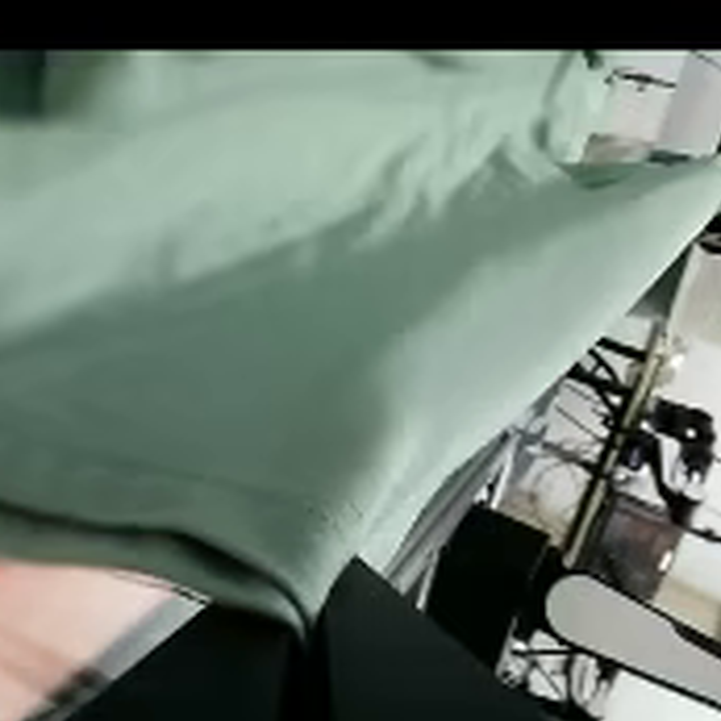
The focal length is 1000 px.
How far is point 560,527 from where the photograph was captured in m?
3.460

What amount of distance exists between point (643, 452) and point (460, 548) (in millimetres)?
2410

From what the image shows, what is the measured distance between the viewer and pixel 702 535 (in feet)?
11.059

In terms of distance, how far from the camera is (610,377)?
10.271 feet

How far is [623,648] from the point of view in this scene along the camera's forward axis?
750 mm

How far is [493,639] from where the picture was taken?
131mm

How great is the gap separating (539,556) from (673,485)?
8.021 feet

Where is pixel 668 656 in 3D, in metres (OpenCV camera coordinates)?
(0.226, 0.218, 0.737)

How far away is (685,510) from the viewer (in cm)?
311.7

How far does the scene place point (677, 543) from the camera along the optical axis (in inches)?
125.82

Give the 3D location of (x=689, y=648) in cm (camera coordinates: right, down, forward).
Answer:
(24.0, 21.0, 73.3)

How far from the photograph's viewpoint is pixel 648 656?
0.742 m

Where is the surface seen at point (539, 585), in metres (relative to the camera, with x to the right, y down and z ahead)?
(0.141, 0.178, 0.791)

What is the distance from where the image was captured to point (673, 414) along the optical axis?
3.125m

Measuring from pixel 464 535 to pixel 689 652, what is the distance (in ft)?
0.613
